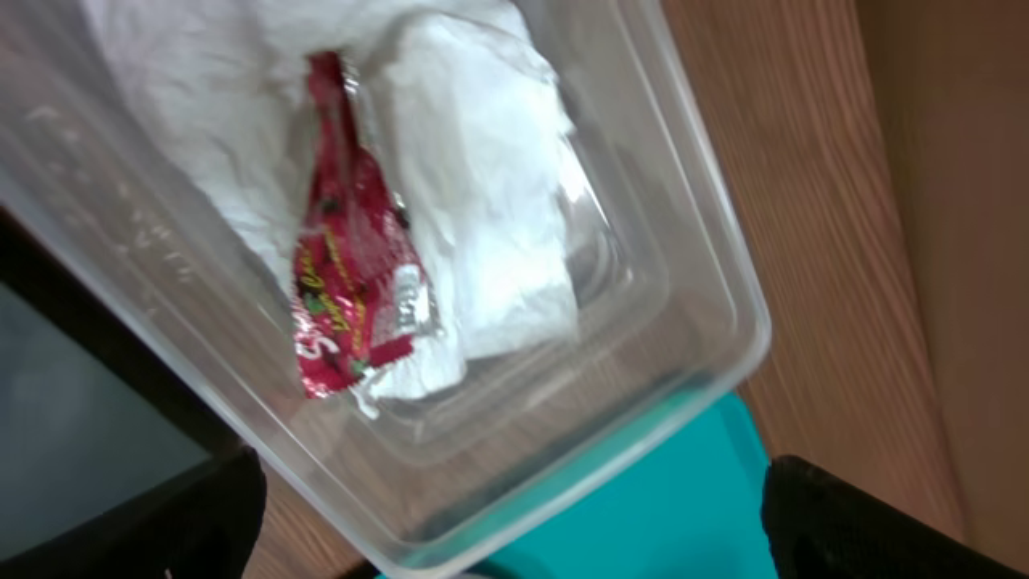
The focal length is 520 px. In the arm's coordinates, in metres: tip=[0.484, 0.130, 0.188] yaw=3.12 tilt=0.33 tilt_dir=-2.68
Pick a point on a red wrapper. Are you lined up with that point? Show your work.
Red wrapper: at (359, 272)
Where the gripper would land: (416, 271)
Error right in the image ≈ -0.024 m
Error up in the image ≈ 0.003 m
Image right, in the arm's axes = (cos(yaw), sin(yaw)) = (cos(3.12), sin(3.12)) = (-1.000, 0.022)
Image up, in the arm's axes = (-sin(yaw), cos(yaw)) = (-0.022, -1.000)
Move = error right · image right + error up · image up = -0.024 · (-1.000, 0.022) + 0.003 · (-0.022, -1.000) = (0.024, -0.004) m
Target = tip + move = (0.484, 0.130) + (0.024, -0.004) = (0.508, 0.126) m
Length of the move = √(0.024² + (-0.004)²) = 0.024 m
Lined up (within 0.02 m)? 0.024 ≥ 0.02, so no
